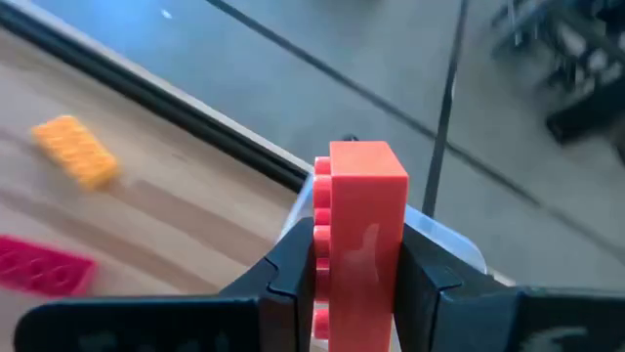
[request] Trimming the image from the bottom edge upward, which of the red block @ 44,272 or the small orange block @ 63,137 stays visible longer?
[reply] the small orange block
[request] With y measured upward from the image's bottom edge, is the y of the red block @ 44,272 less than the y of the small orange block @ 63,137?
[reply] yes
